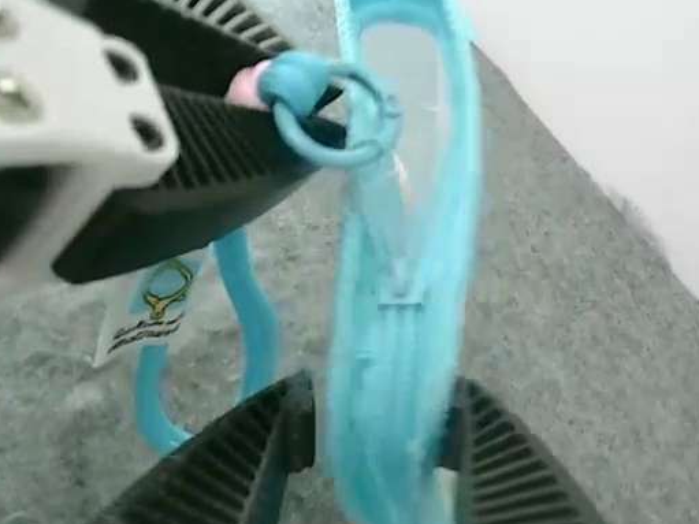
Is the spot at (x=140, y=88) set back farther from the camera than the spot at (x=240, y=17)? No.
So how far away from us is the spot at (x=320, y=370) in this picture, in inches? 11.9
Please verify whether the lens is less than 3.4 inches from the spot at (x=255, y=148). No.
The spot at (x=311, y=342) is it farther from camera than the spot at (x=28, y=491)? Yes.
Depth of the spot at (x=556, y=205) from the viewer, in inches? 17.3
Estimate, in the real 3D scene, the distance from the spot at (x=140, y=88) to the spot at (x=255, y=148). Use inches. 1.2
